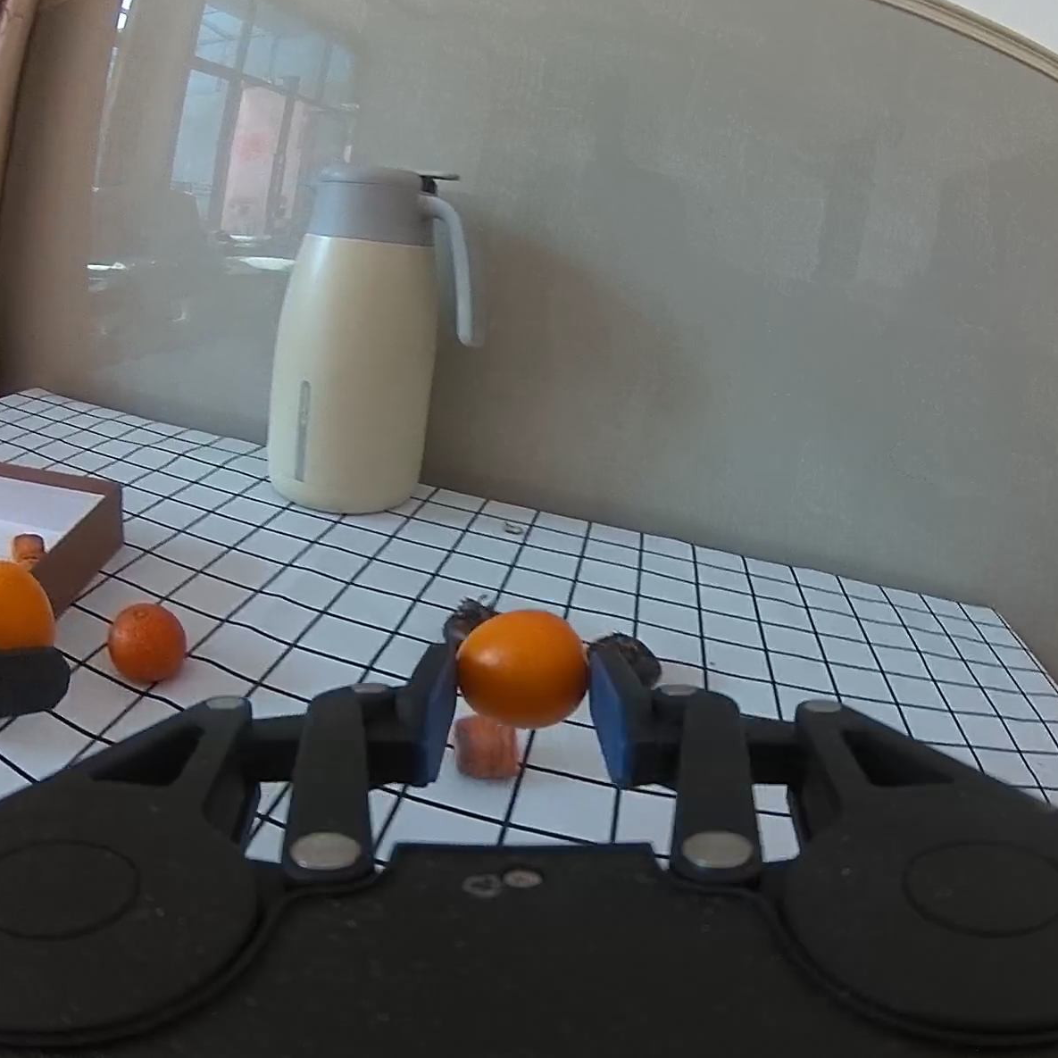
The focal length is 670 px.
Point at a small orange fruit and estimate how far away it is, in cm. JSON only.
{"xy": [522, 672], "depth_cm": 13.6}
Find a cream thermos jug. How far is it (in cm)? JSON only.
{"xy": [354, 358], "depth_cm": 47.8}
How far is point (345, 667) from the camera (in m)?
0.349
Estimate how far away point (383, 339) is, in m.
0.482
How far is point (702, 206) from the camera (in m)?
0.517
